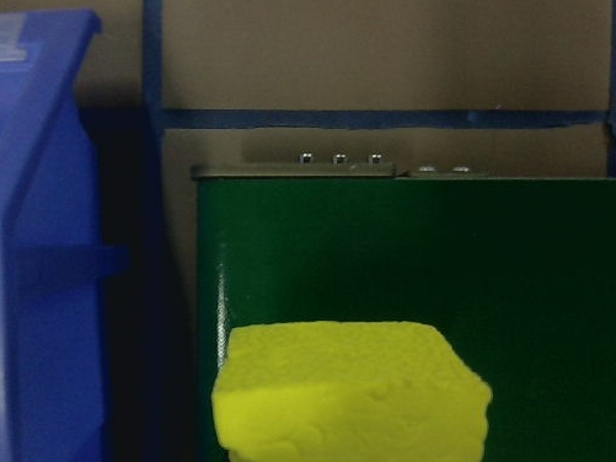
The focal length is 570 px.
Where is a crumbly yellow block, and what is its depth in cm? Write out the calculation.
Pixel: (353, 428)
Opposite edges: (219, 436), (485, 436)
Span in pixels = 485 - 219 = 266 px
True span ~ 5.6 cm
Distance from the camera = focal length * true span / span in pixels = 570 * 5.6 / 266 = 12.0 cm
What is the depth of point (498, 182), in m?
0.219
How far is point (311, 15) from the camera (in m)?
0.278
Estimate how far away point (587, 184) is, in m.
0.219
